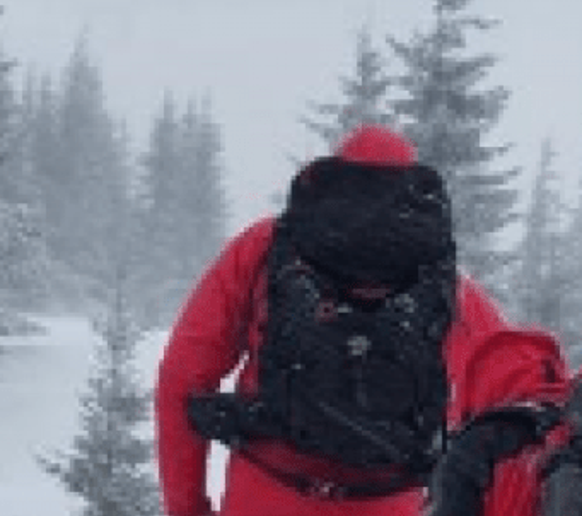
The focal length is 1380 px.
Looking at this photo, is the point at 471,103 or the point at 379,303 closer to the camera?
the point at 379,303

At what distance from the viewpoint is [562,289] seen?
3261cm

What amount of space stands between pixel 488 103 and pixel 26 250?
1229 centimetres

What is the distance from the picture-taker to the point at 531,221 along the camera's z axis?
66.8 meters

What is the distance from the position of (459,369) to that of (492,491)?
580 mm

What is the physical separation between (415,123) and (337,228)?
2674 centimetres

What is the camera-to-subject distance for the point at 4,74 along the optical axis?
114 ft

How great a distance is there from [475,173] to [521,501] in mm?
28447

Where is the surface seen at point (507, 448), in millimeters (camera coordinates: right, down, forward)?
(504, 442, 3178)

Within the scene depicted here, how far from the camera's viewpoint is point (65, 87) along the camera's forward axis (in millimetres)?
75709

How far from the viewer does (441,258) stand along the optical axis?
14.8 ft

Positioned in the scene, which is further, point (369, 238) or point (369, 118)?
point (369, 118)

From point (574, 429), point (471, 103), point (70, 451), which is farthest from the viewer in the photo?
point (471, 103)

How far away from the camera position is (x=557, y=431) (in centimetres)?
320

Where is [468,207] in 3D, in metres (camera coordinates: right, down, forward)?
(3.91, -1.11, 30.47)

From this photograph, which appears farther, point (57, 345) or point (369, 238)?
point (57, 345)

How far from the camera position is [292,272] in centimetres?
447

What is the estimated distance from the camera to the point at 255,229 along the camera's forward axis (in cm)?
470

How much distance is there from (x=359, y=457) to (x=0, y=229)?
803 inches

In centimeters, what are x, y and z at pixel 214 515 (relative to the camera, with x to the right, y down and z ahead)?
(-28, 92, 495)

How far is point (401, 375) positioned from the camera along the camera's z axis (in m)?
4.46

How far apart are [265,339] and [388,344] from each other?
1.35ft

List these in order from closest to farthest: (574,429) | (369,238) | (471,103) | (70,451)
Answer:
(574,429), (369,238), (70,451), (471,103)
